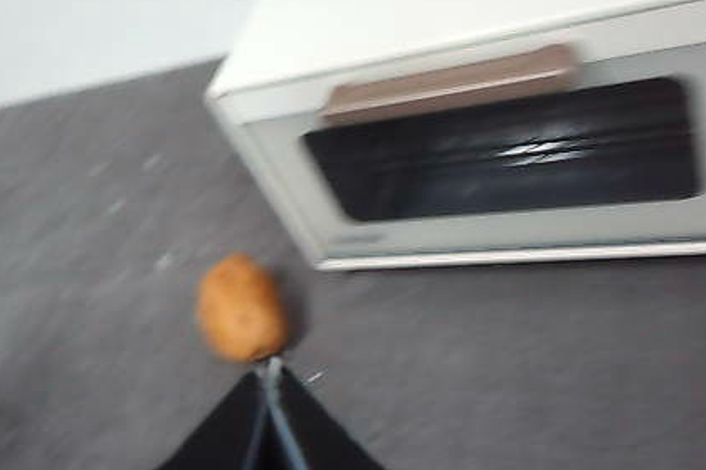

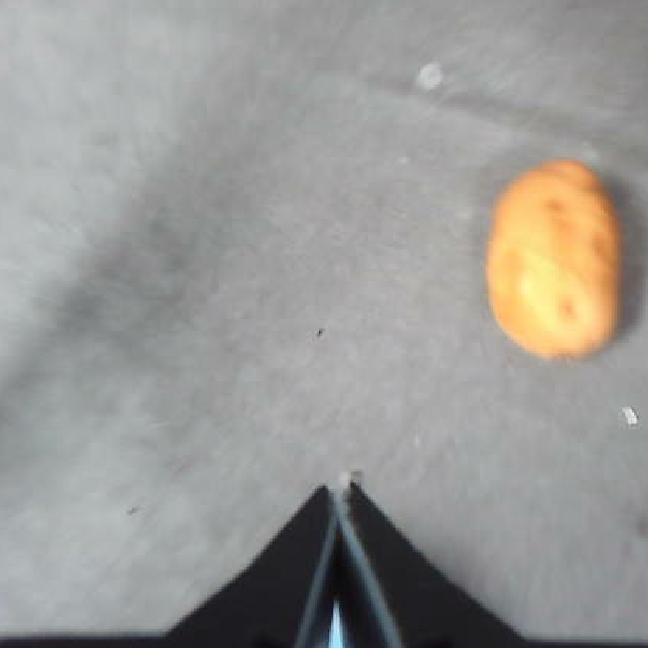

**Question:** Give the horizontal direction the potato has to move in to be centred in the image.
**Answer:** left

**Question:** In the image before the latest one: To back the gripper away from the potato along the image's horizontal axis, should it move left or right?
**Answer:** right

